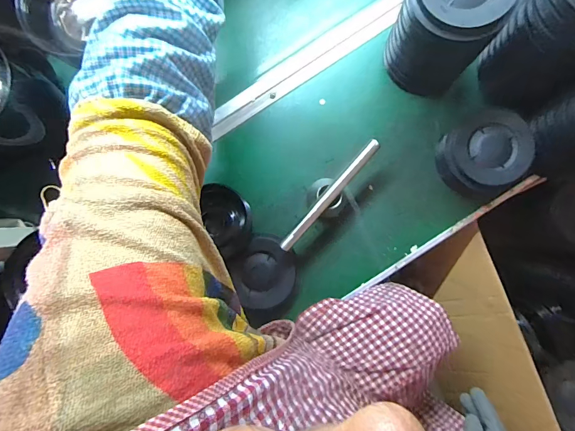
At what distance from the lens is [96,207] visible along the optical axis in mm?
225

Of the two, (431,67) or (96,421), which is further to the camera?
(431,67)

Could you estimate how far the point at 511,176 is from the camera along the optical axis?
0.495 m

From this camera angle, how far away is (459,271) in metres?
0.614

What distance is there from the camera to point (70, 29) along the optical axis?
16.40 inches

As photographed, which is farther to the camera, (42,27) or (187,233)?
(42,27)

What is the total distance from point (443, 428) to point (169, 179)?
60.2cm

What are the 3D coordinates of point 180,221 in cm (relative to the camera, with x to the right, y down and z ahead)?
(-7.8, 0.4, 25.4)

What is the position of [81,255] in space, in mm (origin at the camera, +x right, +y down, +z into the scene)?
(-123, 24, 207)

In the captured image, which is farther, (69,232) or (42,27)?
(42,27)

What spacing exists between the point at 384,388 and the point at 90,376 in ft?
1.308

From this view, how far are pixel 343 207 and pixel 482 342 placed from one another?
0.340 meters

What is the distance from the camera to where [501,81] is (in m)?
0.579

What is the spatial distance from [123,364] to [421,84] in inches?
21.14

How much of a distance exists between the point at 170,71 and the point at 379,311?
397 mm

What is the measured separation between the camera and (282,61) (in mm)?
571

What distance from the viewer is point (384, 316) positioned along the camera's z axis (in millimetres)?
489

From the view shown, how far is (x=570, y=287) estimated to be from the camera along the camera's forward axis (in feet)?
2.038

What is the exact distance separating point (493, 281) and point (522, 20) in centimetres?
38.7

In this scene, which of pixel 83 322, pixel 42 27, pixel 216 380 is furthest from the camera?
pixel 42 27

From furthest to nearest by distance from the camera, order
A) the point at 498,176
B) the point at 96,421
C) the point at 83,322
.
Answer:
the point at 498,176
the point at 83,322
the point at 96,421

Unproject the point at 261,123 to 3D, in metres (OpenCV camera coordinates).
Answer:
(-0.041, -0.148, 0.560)

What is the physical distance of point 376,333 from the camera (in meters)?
0.482
